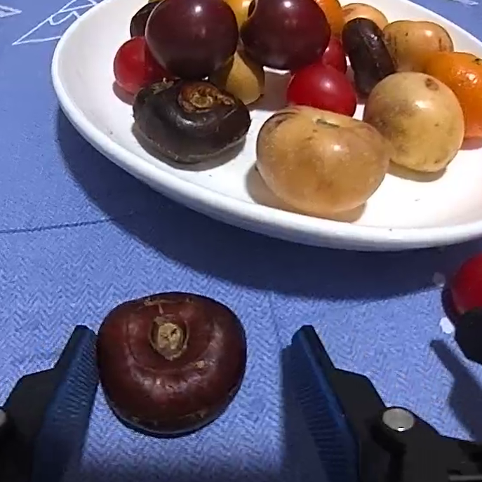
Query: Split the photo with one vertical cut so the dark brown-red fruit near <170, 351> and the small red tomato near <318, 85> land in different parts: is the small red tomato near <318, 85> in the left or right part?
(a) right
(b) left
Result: a
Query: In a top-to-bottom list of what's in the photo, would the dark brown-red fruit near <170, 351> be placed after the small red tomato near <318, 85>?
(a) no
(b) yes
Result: b
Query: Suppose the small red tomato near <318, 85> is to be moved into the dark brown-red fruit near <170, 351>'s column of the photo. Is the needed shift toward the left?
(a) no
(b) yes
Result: b
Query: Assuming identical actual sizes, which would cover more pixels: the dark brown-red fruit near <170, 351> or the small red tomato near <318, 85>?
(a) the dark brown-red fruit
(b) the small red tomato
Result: a
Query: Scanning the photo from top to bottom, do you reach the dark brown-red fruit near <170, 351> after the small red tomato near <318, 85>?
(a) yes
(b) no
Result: a
